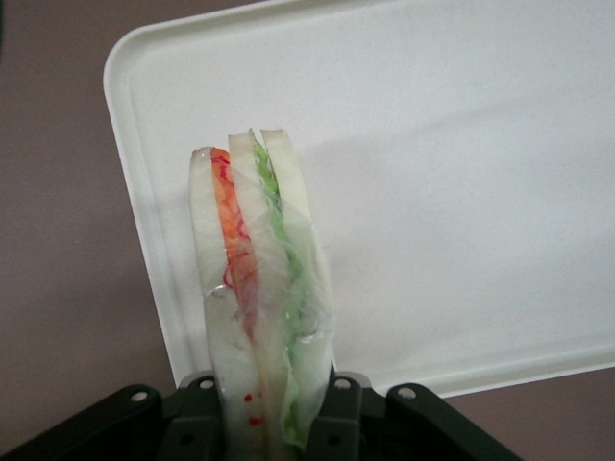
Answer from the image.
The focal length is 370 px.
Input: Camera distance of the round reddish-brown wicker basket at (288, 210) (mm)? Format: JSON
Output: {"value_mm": null}
Input: The point at (514, 385) or the point at (256, 292), farther from camera? Format: JSON
Output: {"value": "point at (514, 385)"}
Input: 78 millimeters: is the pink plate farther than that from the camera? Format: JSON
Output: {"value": null}
Input: When you look at this photo, can you tell me which of the two, the point at (379, 21) or the point at (318, 259), is positioned farther away from the camera that took it? Format: JSON
Output: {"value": "point at (379, 21)"}
Input: Do you have the tray in sight? Format: JSON
Output: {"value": true}
